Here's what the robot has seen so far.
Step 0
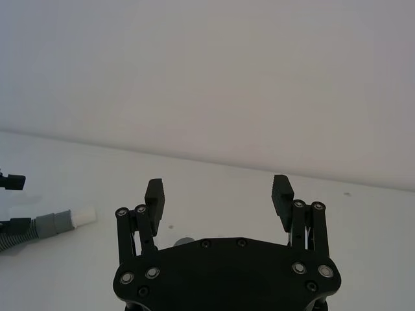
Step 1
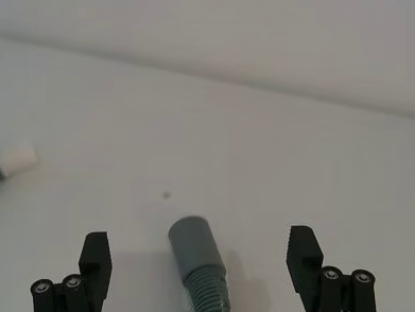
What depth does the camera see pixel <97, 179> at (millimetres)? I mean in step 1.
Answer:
329
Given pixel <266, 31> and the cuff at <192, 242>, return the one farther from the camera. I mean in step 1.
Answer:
pixel <266, 31>
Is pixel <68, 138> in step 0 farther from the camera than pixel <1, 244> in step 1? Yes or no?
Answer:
Yes.
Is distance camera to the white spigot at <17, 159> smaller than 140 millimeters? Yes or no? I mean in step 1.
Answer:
No.
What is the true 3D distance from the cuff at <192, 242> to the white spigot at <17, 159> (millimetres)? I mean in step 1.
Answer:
165
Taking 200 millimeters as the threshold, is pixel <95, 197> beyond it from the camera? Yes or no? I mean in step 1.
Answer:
Yes.
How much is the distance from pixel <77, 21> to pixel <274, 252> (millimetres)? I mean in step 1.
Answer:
334
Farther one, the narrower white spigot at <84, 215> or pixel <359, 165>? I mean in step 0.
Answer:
pixel <359, 165>
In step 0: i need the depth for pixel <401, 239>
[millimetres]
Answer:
339
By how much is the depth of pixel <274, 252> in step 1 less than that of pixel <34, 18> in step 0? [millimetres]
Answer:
152
